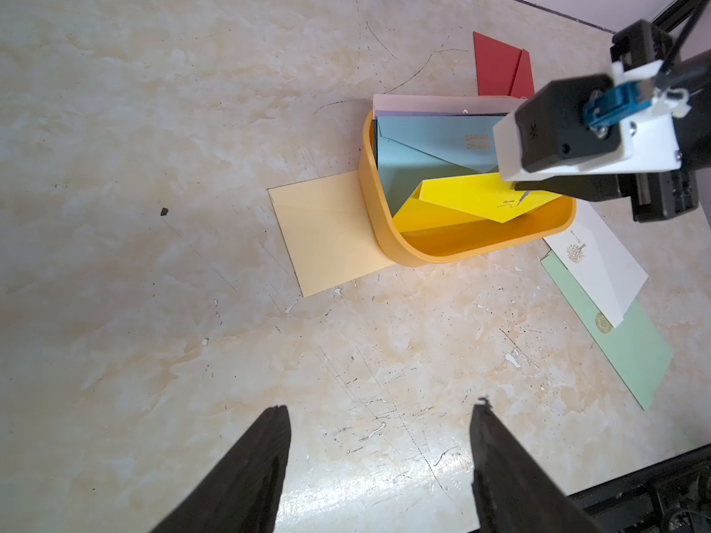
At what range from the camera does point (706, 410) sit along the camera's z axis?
1.299 ft

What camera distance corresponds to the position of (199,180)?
0.962 feet

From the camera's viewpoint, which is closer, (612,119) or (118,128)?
(612,119)

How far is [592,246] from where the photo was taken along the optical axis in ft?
1.35

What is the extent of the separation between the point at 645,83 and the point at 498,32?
17.60 inches

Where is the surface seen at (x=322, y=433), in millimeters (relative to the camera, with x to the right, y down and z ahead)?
(-28, 138, 270)

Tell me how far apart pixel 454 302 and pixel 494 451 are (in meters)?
0.27

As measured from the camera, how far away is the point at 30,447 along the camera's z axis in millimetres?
224

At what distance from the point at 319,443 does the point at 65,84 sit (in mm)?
381

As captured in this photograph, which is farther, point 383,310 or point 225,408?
point 383,310

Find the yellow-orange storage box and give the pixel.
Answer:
(465, 251)

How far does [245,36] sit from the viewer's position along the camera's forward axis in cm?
34.3

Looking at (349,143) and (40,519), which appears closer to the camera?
(40,519)

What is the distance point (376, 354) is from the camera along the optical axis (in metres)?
0.30

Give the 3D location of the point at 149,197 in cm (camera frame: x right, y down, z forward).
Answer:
(-18.5, -5.8, 27.9)

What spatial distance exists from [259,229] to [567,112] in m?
0.26

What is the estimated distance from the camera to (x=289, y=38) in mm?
358

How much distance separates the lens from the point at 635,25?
147mm
